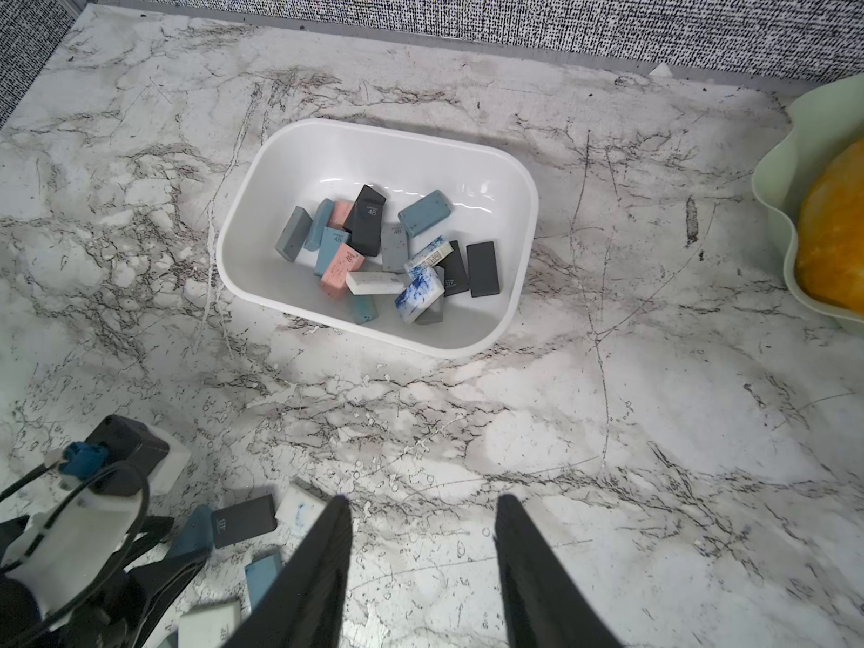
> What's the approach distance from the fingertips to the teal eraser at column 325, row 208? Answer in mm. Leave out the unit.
289
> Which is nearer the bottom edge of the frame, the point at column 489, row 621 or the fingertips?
the point at column 489, row 621
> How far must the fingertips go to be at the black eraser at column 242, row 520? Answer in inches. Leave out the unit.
10.6
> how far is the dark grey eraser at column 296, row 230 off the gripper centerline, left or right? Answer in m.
0.126 left
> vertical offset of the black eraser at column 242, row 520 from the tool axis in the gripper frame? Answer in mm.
182 down
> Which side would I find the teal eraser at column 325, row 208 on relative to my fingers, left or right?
left
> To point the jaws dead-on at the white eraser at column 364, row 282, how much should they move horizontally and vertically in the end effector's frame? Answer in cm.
5.4 left, 2.7 down
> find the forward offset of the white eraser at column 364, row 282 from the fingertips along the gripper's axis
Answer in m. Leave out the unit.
0.224
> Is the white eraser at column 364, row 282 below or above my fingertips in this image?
above
